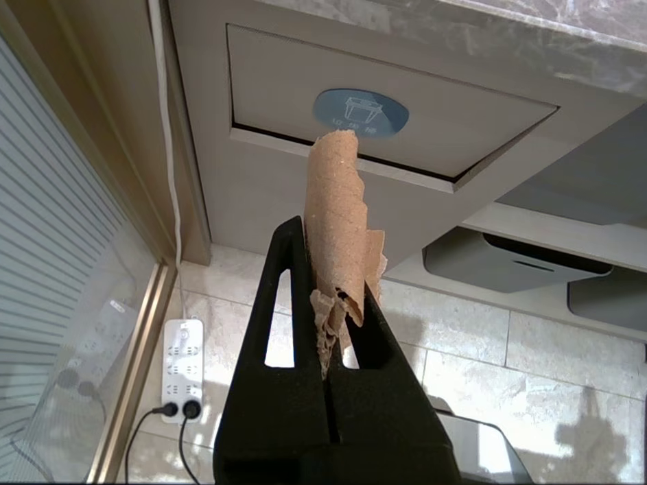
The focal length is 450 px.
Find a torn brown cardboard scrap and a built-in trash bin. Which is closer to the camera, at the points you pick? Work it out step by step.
Torn brown cardboard scrap: pixel (337, 226), depth ≈ 8.4 cm
Built-in trash bin: pixel (377, 129), depth ≈ 51.3 cm
Compare the depths: 8.4 < 51.3
Closer to the camera: torn brown cardboard scrap
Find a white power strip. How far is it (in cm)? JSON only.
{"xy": [182, 360], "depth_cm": 103.8}
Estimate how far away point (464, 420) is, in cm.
81.2
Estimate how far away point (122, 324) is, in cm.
83.0
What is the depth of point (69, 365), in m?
0.622
